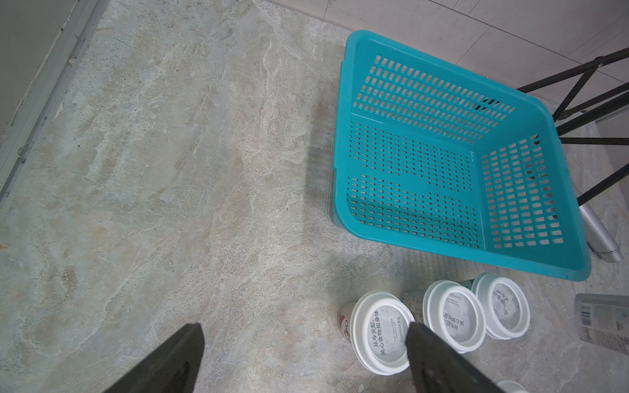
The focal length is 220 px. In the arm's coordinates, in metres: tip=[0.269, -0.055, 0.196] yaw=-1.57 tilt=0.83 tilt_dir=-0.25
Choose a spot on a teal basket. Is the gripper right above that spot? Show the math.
Teal basket: pixel (453, 182)
Going straight down, the gripper lands at: (266, 302)
Offset right in the picture: about 0.315 m
Offset up in the picture: about 0.178 m
Picture right, in the arm's axes = (cos(yaw), sin(yaw)) = (cos(-1.57), sin(-1.57)) = (0.001, -1.000)
Picture up, in the arm's axes = (-sin(yaw), cos(yaw)) = (1.000, 0.001)
Move = offset right * picture right + offset up * picture up = 0.315 * (0.001, -1.000) + 0.178 * (1.000, 0.001) = (0.178, -0.315) m
Goal = tip + move = (0.269, -0.055) + (0.178, -0.315) = (0.447, -0.370) m
Distance to move = sqrt(0.178^2 + (-0.315)^2) = 0.362 m
Lined up (within 0.02 m)? 0.362 >= 0.02, so no
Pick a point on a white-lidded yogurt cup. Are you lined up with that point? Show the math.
White-lidded yogurt cup: pixel (374, 321)
Going straight down, the gripper lands at: (266, 302)
Offset right in the picture: about 0.102 m
Offset up in the picture: about -0.015 m
Picture right, in the arm's axes = (cos(yaw), sin(yaw)) = (cos(-1.57), sin(-1.57)) = (0.001, -1.000)
Picture up, in the arm's axes = (-sin(yaw), cos(yaw)) = (1.000, 0.001)
Move = offset right * picture right + offset up * picture up = 0.102 * (0.001, -1.000) + (-0.015) * (1.000, 0.001) = (-0.015, -0.102) m
Goal = tip + move = (0.269, -0.055) + (-0.015, -0.102) = (0.254, -0.157) m
Distance to move = sqrt((-0.015)^2 + (-0.102)^2) = 0.103 m
Lined up (within 0.02 m)? 0.103 >= 0.02, so no
